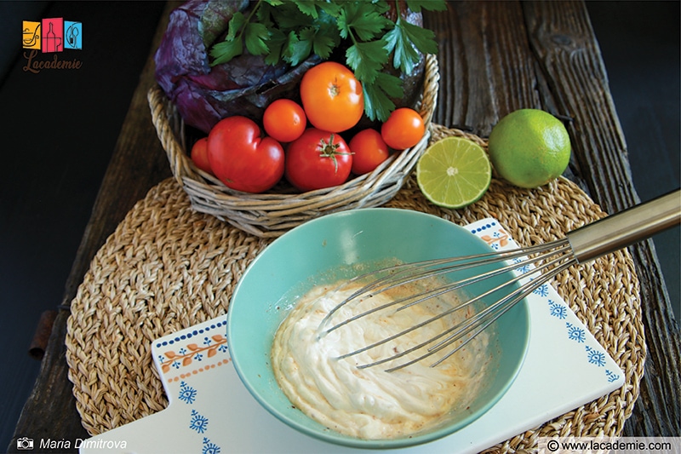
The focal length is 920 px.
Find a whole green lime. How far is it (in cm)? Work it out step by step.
Pixel: (529, 147)
Endpoints: (489, 144), (569, 151)
Apparent size = √((569 − 489)² + (151 − 144)²) = 80 px
Actual size ≈ 5.9 cm
Depth = focal length × actual size / apparent size = 920 × 5.9 / 80 = 67.8 cm
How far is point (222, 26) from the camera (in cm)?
64.1
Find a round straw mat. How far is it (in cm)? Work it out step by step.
Pixel: (215, 255)
Endpoints: (75, 301), (637, 289)
Apparent size = √((637 − 75)² + (301 − 289)²) = 562 px
Actual size ≈ 38.5 cm
Depth = focal length × actual size / apparent size = 920 × 38.5 / 562 = 63.0 cm
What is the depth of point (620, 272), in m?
0.633
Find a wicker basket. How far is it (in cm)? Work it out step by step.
Pixel: (283, 198)
Endpoints: (178, 180), (413, 167)
Apparent size = √((413 − 178)² + (180 − 167)²) = 235 px
Actual size ≈ 16.8 cm
Depth = focal length × actual size / apparent size = 920 × 16.8 / 235 = 65.8 cm
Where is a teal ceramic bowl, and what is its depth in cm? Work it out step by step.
Pixel: (332, 264)
Endpoints: (232, 297), (529, 320)
Apparent size = √((529 − 232)² + (320 − 297)²) = 298 px
Actual size ≈ 18.5 cm
Depth = focal length × actual size / apparent size = 920 × 18.5 / 298 = 57.1 cm
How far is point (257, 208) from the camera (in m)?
0.639
